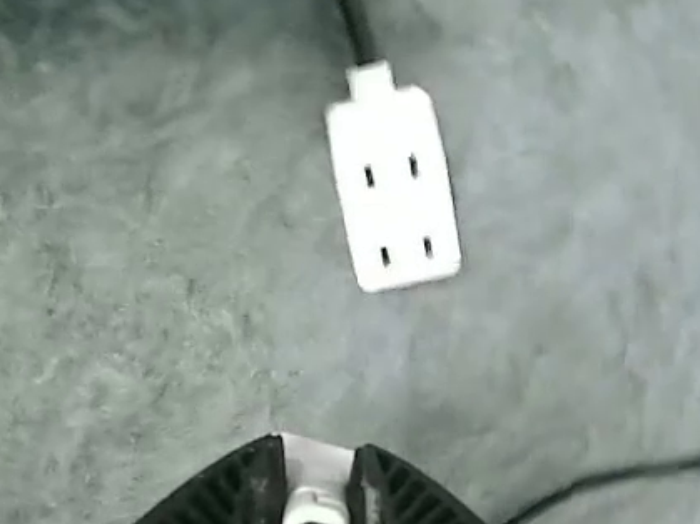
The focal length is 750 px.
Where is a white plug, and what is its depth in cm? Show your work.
Position in the image: (388, 159)
Edge pixels: (369, 63), (413, 284)
Size in the image = sqrt((413 - 369)**2 + (284 - 63)**2) = 225 px
Real size ~ 5.9 cm
Distance = focal length * real size / size in the image = 750 * 5.9 / 225 = 19.7 cm
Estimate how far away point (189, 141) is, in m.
0.202
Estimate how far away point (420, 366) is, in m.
0.239
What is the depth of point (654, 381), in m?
0.259
